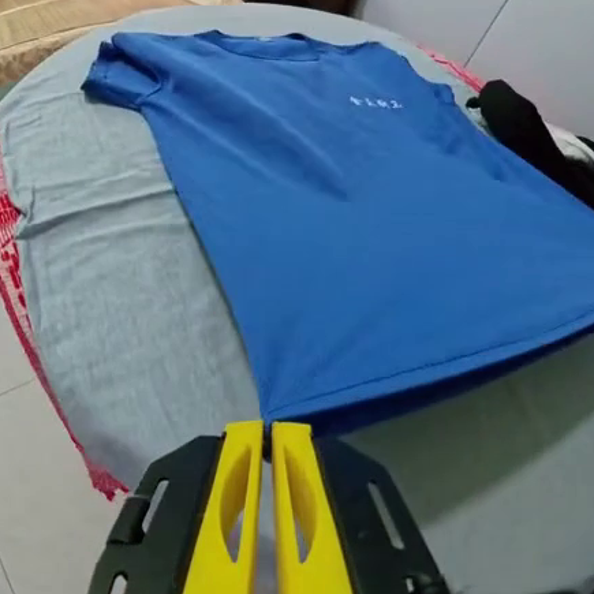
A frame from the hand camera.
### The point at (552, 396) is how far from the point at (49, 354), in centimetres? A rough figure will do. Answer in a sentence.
Taking depth into account, the point at (49, 354) and the point at (552, 396) are 49 centimetres apart.

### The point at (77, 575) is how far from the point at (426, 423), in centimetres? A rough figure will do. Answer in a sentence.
Taking depth into account, the point at (426, 423) and the point at (77, 575) are 98 centimetres apart.

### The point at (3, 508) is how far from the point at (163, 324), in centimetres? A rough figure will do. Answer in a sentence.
Taking depth into account, the point at (163, 324) and the point at (3, 508) are 97 centimetres apart.

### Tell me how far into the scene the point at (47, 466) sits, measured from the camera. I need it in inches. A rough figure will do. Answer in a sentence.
In this image, the depth of the point at (47, 466) is roughly 33 inches.

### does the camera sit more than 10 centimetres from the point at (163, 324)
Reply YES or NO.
YES

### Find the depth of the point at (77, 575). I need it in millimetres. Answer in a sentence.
The camera is separated from the point at (77, 575) by 695 millimetres.

